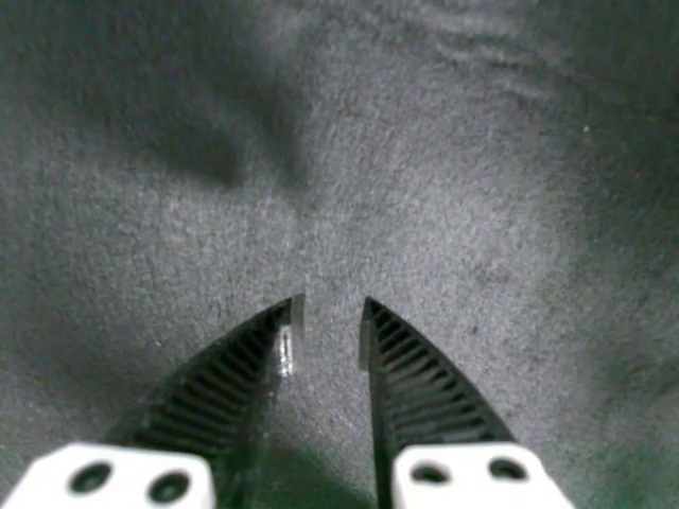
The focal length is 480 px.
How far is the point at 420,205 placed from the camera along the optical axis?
143 mm

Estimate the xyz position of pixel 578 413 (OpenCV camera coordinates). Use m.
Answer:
(0.089, 0.059, 0.179)

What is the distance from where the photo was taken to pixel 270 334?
0.372 feet

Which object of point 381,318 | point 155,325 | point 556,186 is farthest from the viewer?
point 155,325

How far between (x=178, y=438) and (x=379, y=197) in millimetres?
86

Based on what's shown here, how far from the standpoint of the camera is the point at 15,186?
0.463 feet

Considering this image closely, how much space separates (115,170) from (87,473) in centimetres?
9.2

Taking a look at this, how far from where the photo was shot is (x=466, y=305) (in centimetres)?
15.9

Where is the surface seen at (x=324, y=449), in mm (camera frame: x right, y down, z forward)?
(-6, 77, 188)

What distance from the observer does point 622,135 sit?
0.440ft

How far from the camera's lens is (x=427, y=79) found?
5.03 inches

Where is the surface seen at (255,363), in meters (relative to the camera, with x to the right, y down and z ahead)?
(-0.018, 0.024, 0.104)

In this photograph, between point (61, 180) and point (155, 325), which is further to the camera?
point (155, 325)

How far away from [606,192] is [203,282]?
0.13 meters

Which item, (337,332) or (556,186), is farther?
(337,332)

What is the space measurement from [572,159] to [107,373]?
0.553ft

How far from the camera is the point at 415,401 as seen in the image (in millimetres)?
92

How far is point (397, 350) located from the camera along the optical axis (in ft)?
0.35

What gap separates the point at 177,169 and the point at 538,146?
0.10 metres

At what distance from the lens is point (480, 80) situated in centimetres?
12.8

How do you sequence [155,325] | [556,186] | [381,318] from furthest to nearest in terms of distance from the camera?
[155,325] > [556,186] > [381,318]

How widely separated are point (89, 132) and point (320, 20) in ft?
0.23

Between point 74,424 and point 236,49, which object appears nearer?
point 236,49
